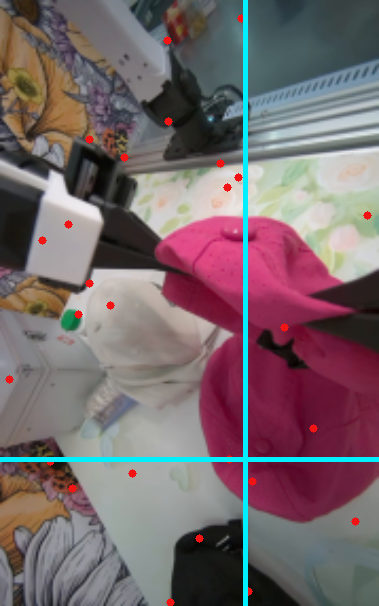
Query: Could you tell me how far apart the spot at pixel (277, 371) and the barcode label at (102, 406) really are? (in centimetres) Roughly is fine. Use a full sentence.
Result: Measured point to point, the spot at pixel (277, 371) and the barcode label at (102, 406) are 32 cm apart.
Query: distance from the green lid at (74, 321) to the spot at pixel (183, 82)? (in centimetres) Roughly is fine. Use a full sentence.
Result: The spot at pixel (183, 82) lies at a distance from the green lid at (74, 321) of about 46 cm.
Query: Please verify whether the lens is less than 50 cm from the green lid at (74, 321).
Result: yes
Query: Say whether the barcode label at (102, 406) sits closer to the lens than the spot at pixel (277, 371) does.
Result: no
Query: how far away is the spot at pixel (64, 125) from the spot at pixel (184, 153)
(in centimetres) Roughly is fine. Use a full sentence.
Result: A straight line from the spot at pixel (184, 153) to the spot at pixel (64, 125) would be 32 cm long.
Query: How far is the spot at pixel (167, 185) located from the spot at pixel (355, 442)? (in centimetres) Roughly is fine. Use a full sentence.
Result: The distance from the spot at pixel (167, 185) to the spot at pixel (355, 442) is 56 cm.
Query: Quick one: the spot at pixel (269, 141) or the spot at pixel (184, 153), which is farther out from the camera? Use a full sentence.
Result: Between the spot at pixel (269, 141) and the spot at pixel (184, 153), the one that lies farther from the camera is the spot at pixel (184, 153).
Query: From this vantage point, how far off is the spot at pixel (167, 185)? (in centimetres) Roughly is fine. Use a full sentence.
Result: In this image, the depth of the spot at pixel (167, 185) is roughly 51 cm.
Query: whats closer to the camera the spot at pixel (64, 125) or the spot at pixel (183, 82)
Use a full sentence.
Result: Between the spot at pixel (64, 125) and the spot at pixel (183, 82), the lens is nearest to the spot at pixel (183, 82).
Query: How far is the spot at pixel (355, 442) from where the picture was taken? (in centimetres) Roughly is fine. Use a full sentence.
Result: The z-distance from the camera to the spot at pixel (355, 442) is 20 cm.
